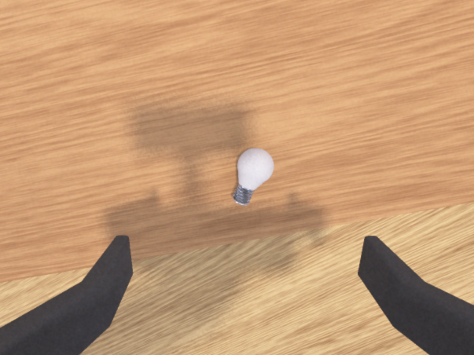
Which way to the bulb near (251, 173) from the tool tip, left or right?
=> Confirmed: right.
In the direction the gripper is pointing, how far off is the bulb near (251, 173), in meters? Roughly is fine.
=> 0.09 m or so.
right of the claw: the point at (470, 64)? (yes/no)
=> yes
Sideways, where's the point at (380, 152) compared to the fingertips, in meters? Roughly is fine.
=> It comes to 0.11 m to the right.
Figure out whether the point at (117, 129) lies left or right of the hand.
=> For the point at (117, 129), it's left.
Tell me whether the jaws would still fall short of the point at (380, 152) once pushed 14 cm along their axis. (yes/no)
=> no
